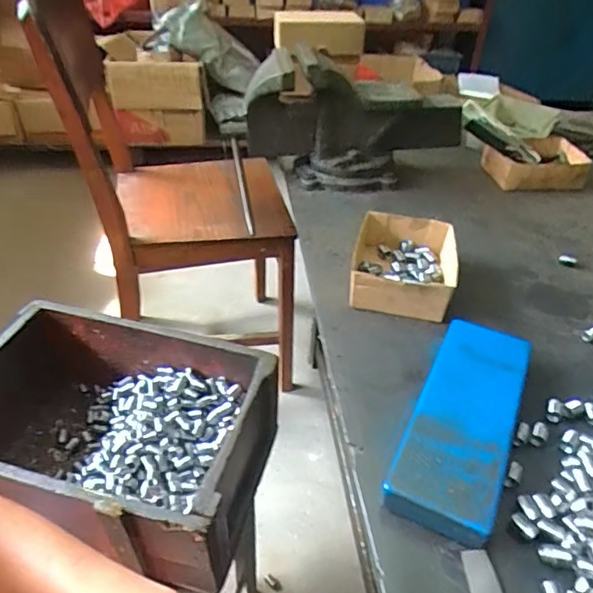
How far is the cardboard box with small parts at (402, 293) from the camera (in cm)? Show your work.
Opposite edges: (351, 259), (458, 277)
True size ≈ 14.2 cm
Size in pixels = sqrt((458 - 351)^2 + (277 - 259)^2) = 109 px
Focal length ≈ 520 px
Distance from the camera = focal length * true size / size in pixels = 520 * 14.2 / 109 = 67.7 cm
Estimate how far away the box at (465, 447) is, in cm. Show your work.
Opposite edges: (494, 330), (428, 528)
True size ≈ 20.1 cm
Size in pixels = sqrt((494 - 428)^2 + (528 - 330)^2) = 209 px
Distance from the camera = focal length * true size / size in pixels = 520 * 20.1 / 209 = 50.0 cm
